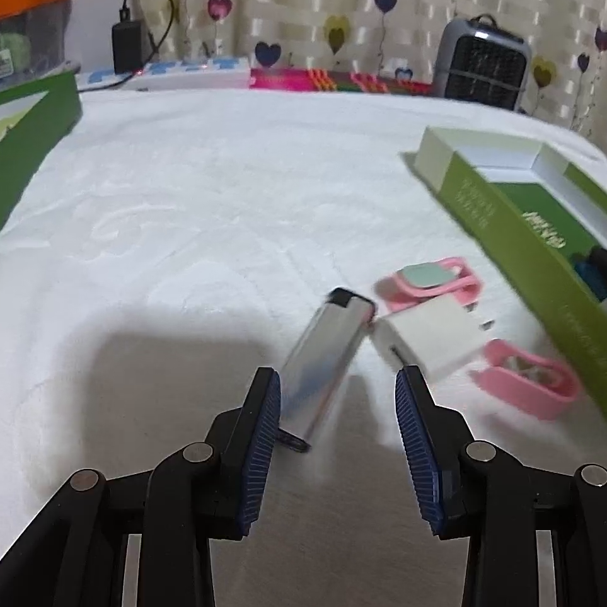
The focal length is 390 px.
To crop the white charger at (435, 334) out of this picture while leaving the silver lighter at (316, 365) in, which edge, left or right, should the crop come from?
Right.

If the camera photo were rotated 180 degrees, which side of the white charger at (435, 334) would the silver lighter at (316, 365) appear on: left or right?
Right.

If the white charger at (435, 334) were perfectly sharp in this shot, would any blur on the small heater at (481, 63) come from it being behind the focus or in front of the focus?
Behind the focus.

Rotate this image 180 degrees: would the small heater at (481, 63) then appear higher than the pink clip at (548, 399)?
No.

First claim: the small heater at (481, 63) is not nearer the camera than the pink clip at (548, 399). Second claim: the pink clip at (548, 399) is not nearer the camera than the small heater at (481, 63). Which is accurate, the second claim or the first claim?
The first claim.

